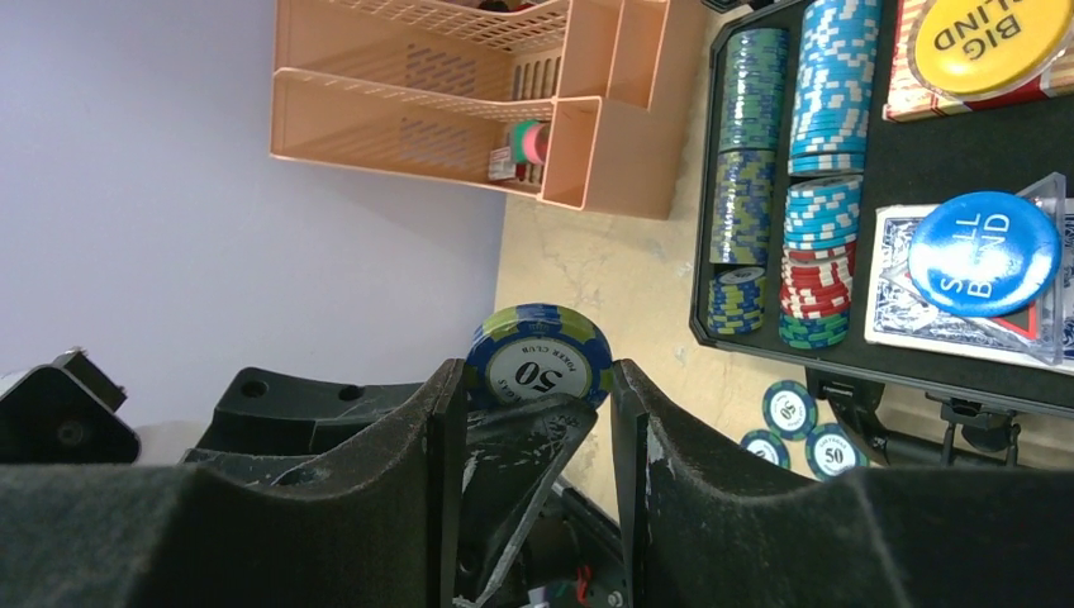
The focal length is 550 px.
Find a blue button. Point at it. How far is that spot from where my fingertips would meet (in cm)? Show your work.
Where the fingertips would meet: pixel (541, 369), depth ≈ 15.0 cm
Blue button: pixel (985, 246), depth ≈ 21.2 cm
Ahead = object depth - fingertip depth = 21.2 - 15.0 = 6.2 cm
Right of the fingertips ≈ 17.3 cm
Down from the fingertips ≈ -4.1 cm
Distance = √(ahead² + right² + down²) = √(6.2² + 17.3² + (-4.1)²) = 18.8 cm
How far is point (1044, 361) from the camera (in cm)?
20.7
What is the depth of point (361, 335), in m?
0.698
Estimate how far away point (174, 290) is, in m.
0.587
